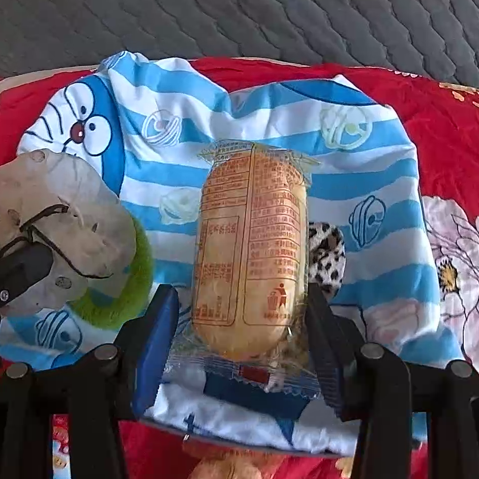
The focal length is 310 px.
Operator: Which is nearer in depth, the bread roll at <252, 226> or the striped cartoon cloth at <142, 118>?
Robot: bread roll
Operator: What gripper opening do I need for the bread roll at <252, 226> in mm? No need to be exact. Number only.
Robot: 40
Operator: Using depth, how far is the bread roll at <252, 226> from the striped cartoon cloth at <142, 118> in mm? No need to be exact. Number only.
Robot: 175
